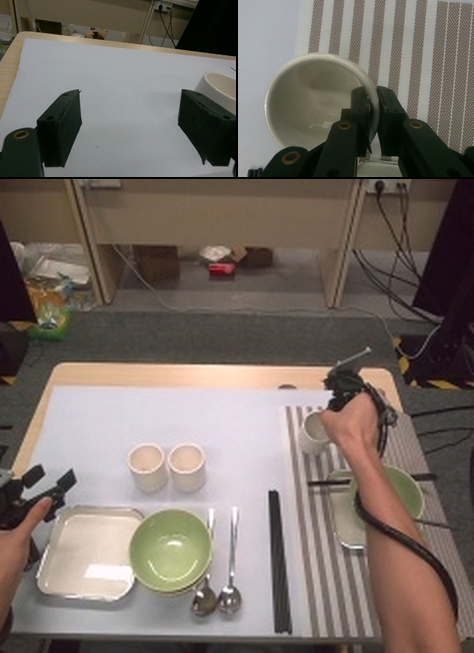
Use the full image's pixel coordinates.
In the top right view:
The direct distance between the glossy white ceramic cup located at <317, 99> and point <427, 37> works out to 5.2 in.
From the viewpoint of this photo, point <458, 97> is 6.7 in away.
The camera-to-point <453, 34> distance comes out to 6.8 in.
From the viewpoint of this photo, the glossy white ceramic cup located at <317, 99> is 6.1 in away.
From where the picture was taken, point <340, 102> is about 6.3 in away.
